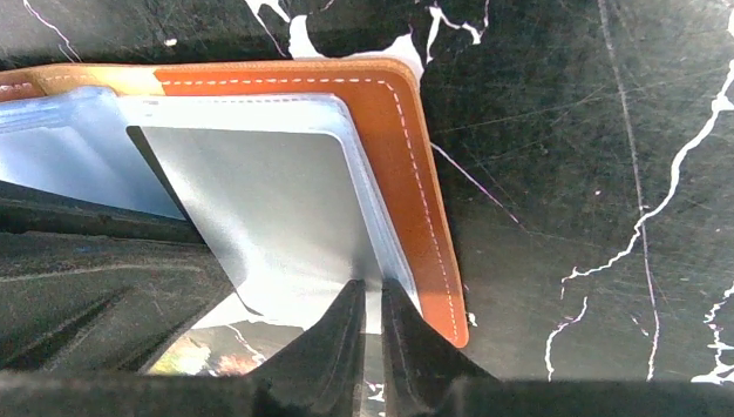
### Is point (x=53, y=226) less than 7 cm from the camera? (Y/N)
N

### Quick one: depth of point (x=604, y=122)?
9.3 cm

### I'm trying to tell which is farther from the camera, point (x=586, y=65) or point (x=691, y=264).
Point (x=691, y=264)

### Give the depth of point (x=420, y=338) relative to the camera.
9.7 cm

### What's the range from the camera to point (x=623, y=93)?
8.8 cm

